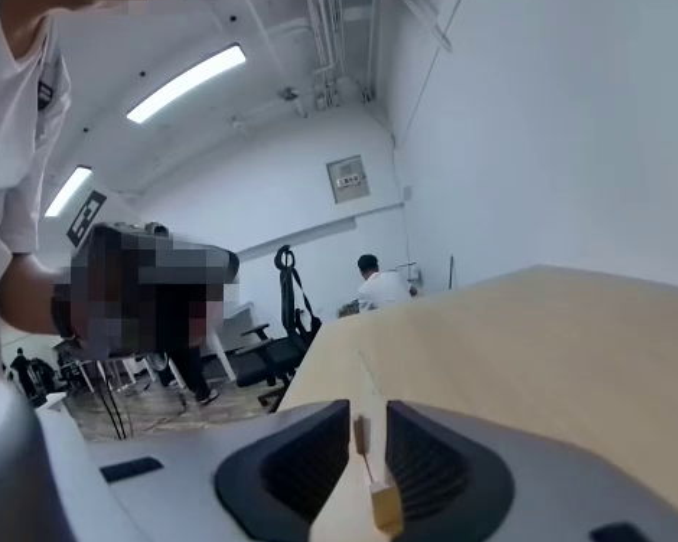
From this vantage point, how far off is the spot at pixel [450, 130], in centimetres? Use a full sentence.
The range from the camera to the spot at pixel [450, 130] is 120.9 centimetres.
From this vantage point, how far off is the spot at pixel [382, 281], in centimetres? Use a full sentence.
The range from the camera to the spot at pixel [382, 281] is 179.4 centimetres.
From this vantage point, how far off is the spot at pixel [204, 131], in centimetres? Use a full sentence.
The range from the camera to the spot at pixel [204, 131] is 241.7 centimetres.
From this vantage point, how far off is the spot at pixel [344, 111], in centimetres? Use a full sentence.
The range from the camera to the spot at pixel [344, 111] is 259.7 centimetres.
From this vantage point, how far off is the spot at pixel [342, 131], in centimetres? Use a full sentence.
The range from the camera to the spot at pixel [342, 131] is 263.0 centimetres.
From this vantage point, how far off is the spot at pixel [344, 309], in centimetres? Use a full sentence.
The range from the camera to the spot at pixel [344, 309] is 279.3 centimetres.
